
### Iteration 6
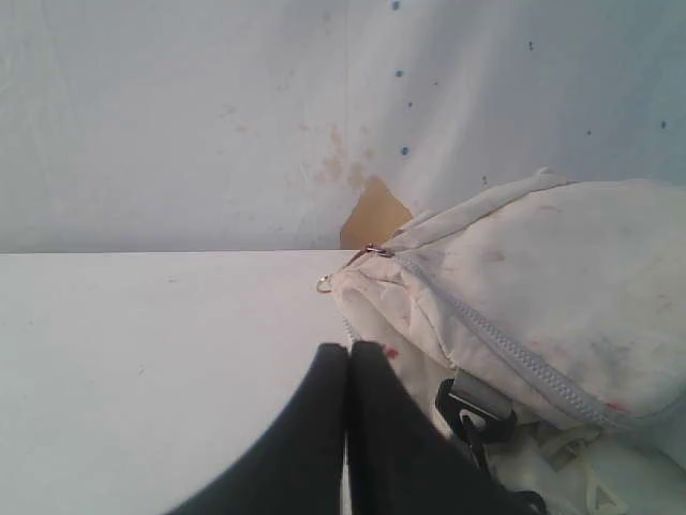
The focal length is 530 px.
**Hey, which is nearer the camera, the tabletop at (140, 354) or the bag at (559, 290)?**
The bag

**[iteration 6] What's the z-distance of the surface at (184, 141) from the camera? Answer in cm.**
About 74.1 centimetres

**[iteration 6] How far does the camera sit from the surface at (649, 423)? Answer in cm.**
About 31.1 centimetres


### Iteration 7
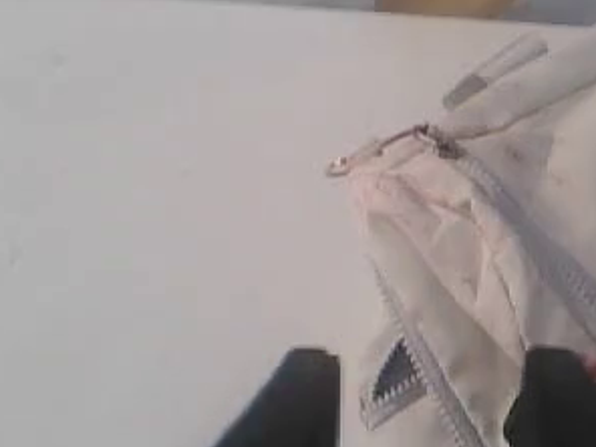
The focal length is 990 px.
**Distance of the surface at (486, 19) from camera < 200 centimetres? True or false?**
True

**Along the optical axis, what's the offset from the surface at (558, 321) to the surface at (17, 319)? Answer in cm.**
About 17.8 centimetres

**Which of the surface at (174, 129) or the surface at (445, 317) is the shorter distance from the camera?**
The surface at (445, 317)

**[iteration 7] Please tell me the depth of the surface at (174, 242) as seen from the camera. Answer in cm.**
About 58.2 centimetres


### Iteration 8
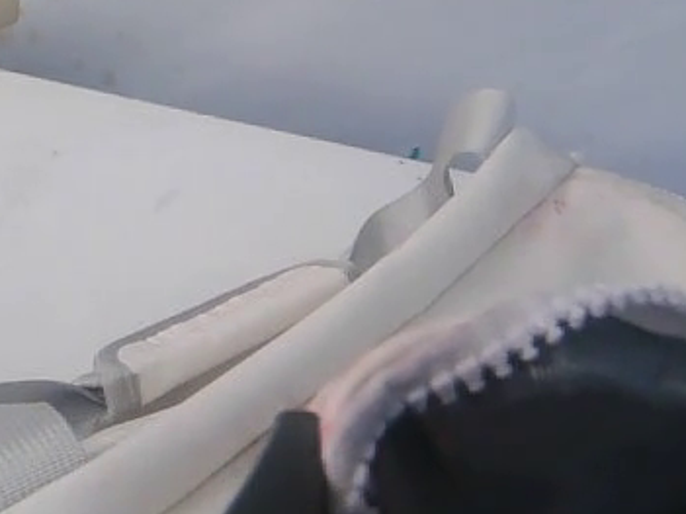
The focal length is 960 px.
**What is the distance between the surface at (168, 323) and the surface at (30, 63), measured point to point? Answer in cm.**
About 18.9 centimetres

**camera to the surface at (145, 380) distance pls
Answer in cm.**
About 36.0 centimetres

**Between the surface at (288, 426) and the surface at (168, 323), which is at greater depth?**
The surface at (168, 323)

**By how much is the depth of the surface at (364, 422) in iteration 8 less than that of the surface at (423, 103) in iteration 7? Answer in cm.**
56.3 centimetres


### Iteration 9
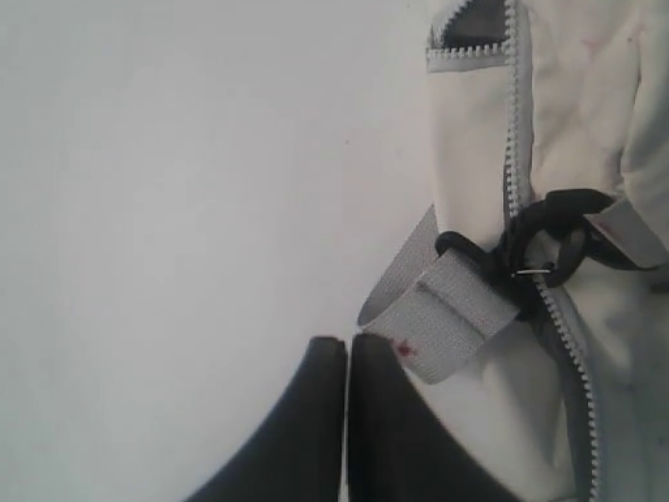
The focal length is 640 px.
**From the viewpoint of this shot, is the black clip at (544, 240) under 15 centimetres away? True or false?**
False

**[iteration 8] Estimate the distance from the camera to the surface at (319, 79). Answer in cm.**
About 54.9 centimetres

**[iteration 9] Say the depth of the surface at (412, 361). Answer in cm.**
About 27.5 centimetres

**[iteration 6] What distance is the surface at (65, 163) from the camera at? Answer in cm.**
About 75.7 centimetres

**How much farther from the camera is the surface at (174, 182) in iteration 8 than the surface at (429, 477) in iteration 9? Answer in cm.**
41.2 centimetres

